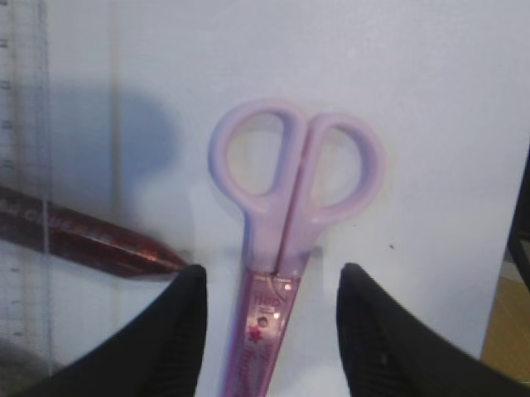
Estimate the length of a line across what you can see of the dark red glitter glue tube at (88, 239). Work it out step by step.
Physical size ≈ 1.4 cm
Edge pixels: (80, 264), (95, 218)
Size in the image = √((95 - 80)² + (264 - 218)²) = 48 px
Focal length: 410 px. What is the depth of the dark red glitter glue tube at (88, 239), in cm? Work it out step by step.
Depth = focal length · physical size / size in the image = 410 · 1.4 / 48 = 12.0 cm
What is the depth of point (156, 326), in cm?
8.4
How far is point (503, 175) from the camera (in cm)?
13.7
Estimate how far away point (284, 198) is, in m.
0.13
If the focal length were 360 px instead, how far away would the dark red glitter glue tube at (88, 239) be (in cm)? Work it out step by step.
Depth = focal length · physical size / size in the image = 360 · 1.4 / 48 = 10.5 cm
